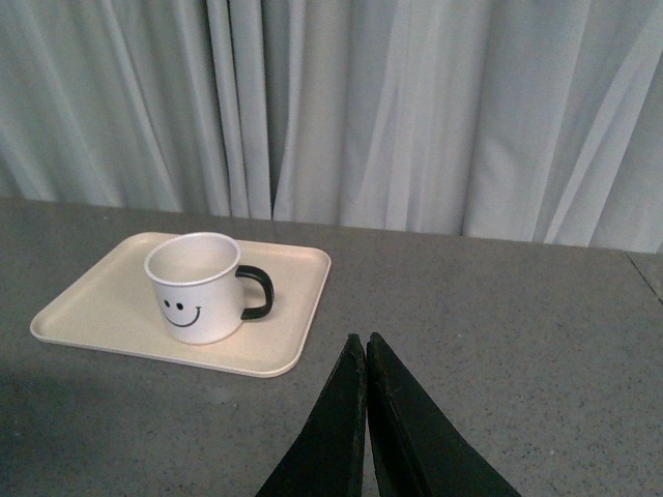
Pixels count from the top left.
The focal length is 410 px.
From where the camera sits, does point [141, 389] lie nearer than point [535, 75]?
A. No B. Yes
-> B
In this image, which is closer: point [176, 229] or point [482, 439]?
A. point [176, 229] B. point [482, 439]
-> B
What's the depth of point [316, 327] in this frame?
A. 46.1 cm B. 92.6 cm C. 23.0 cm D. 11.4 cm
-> A
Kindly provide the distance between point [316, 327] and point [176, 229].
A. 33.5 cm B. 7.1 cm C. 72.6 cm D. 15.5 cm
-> A
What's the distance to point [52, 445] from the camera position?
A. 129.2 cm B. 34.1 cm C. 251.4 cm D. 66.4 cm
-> B
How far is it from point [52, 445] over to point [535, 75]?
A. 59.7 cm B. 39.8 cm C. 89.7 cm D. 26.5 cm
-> A
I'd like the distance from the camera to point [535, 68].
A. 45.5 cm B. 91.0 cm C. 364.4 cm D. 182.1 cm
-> A
